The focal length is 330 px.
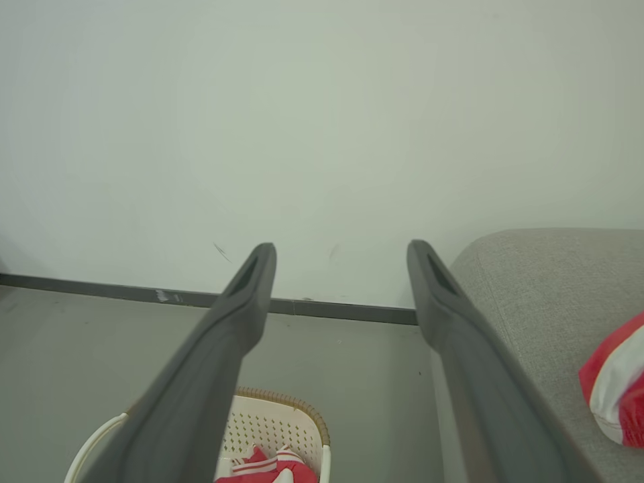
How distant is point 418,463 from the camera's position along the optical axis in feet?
1.65

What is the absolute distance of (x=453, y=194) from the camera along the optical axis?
0.56 m

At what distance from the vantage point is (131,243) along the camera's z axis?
2.525ft

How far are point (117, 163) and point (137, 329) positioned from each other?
0.39 meters

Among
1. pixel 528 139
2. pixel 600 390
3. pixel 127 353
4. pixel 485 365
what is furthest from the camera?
pixel 127 353

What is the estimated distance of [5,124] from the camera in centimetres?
65.9

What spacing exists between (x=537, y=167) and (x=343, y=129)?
12.09 inches

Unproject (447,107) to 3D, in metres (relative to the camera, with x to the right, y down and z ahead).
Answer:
(0.187, -0.198, 0.487)

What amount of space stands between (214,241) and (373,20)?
1.665ft

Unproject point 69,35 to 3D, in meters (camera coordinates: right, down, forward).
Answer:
(-0.425, -0.347, 0.540)

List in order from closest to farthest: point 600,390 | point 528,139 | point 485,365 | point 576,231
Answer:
point 485,365
point 600,390
point 576,231
point 528,139

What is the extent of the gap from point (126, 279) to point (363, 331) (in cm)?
60.5

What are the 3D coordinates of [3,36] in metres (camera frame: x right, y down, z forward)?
(-0.571, -0.367, 0.560)

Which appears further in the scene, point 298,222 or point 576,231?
point 298,222

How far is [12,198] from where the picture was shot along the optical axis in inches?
30.16

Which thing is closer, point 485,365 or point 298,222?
point 485,365

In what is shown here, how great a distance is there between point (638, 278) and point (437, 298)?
35.5 cm

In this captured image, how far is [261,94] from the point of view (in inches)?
20.99

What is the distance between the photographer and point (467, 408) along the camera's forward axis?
0.204 ft

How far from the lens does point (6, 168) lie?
0.72 meters

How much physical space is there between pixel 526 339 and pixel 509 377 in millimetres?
277

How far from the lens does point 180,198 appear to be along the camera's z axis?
2.218 feet

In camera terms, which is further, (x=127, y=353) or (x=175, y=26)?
(x=127, y=353)
